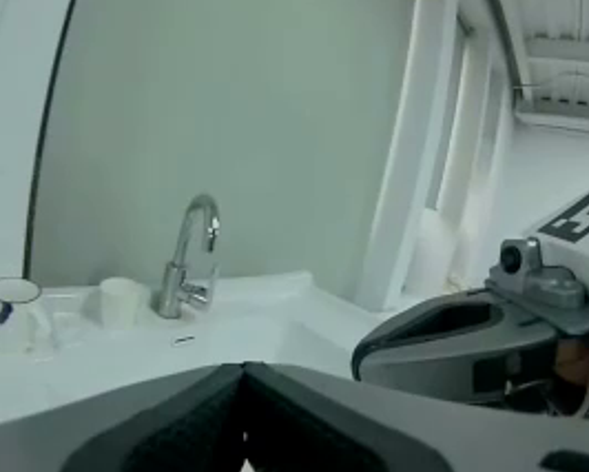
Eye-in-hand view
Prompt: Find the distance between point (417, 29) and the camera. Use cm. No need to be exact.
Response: approx. 161 centimetres

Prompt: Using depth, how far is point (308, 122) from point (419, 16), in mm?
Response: approx. 1126 millimetres

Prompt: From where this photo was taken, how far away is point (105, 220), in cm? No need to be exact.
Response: approx. 68 centimetres

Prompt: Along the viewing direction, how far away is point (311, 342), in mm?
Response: approx. 780 millimetres

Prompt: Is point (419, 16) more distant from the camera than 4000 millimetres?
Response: no

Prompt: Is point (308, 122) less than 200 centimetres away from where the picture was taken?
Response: yes

